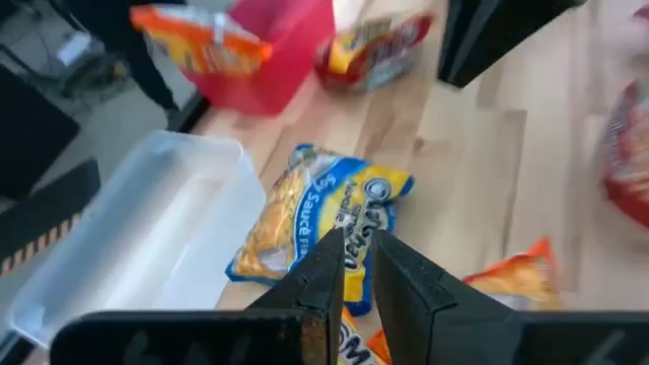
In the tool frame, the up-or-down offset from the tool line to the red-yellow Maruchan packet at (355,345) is 9.0 cm down.
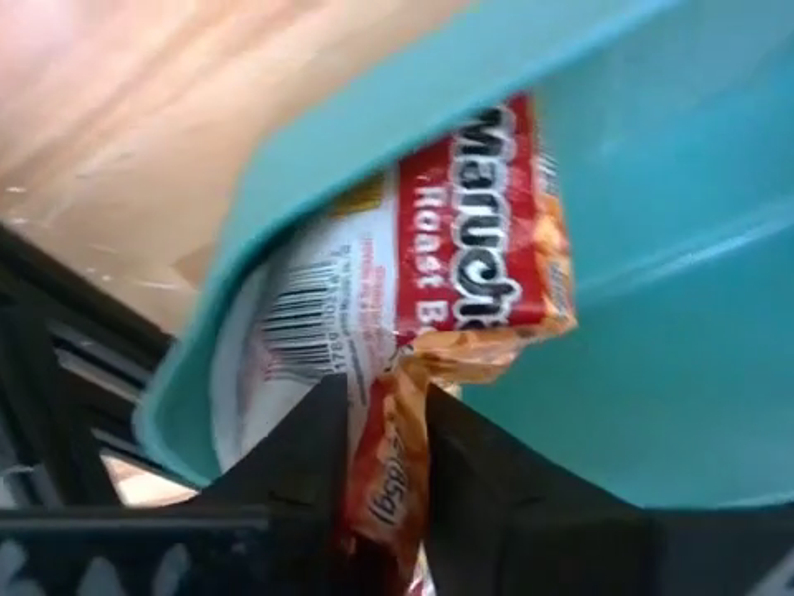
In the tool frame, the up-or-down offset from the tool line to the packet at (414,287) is 2.7 cm up.
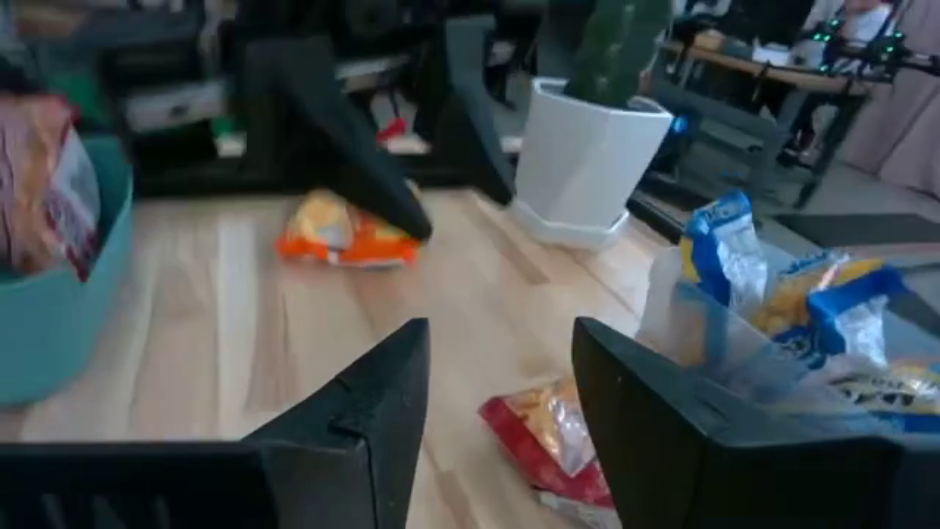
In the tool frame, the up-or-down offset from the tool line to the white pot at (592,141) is 1.1 cm up.
